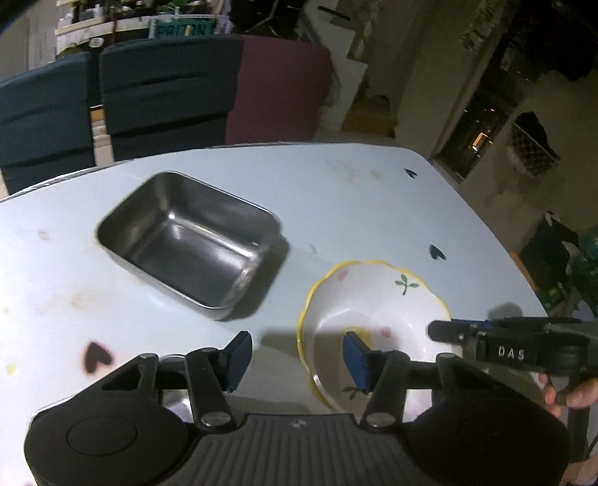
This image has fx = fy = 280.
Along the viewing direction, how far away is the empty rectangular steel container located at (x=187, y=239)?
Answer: 248 millimeters.
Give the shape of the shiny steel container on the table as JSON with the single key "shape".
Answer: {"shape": "rectangular"}
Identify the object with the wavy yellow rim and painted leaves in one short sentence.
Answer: It is a white bowl.
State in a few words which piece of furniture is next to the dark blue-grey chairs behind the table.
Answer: a maroon chair
